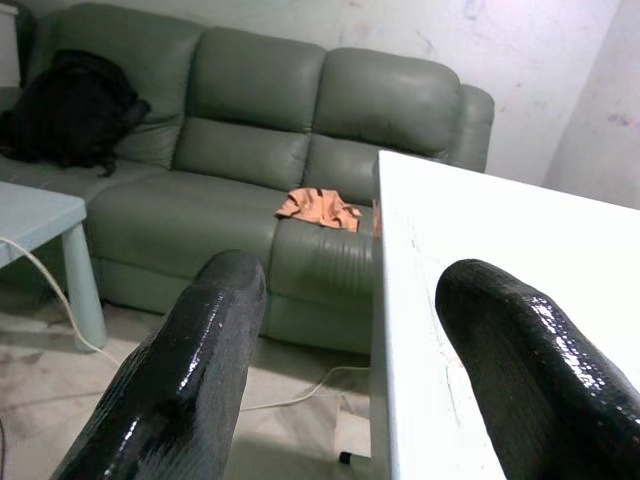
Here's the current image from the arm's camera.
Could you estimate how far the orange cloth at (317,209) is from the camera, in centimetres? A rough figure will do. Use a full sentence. The camera is separated from the orange cloth at (317,209) by 120 cm.
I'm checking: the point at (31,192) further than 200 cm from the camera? no
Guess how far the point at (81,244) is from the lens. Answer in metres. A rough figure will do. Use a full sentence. In camera coordinates, the point at (81,244) has a depth of 1.01 m.
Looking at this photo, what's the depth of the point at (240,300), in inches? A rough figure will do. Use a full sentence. In camera coordinates, the point at (240,300) has a depth of 3 in.
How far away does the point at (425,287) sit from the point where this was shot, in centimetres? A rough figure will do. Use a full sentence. The distance from the camera to the point at (425,287) is 35 cm.
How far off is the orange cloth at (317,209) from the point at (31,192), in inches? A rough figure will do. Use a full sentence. The distance separating the point at (31,192) and the orange cloth at (317,209) is roughly 28 in.
